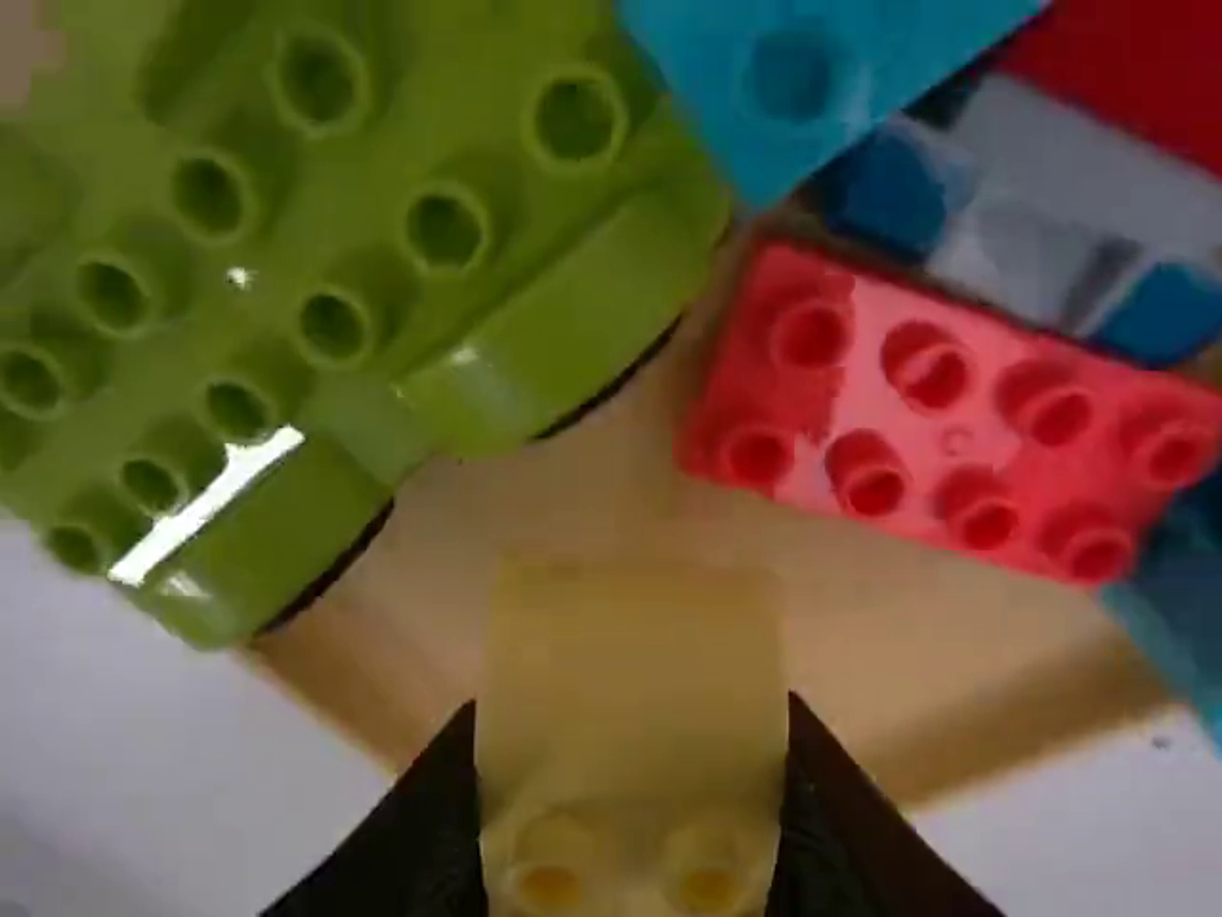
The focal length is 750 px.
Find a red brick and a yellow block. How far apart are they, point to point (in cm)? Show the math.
Red brick: pixel (936, 421), depth ≈ 9.0 cm
Yellow block: pixel (631, 658), depth ≈ 7.6 cm
Gap in the image plane ≈ 4.5 cm
Depth gap = 9.0 - 7.6 = 1.4 cm
Straight-line distance = sqrt(gap in the image plane^2 + depth gap^2) = sqrt(4.5^2 + 1.4^2) = 4.7 cm
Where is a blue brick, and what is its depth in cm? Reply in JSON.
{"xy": [800, 75], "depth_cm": 5.6}
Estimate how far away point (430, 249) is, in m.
0.071
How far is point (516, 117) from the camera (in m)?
0.065
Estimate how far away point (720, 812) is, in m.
0.071
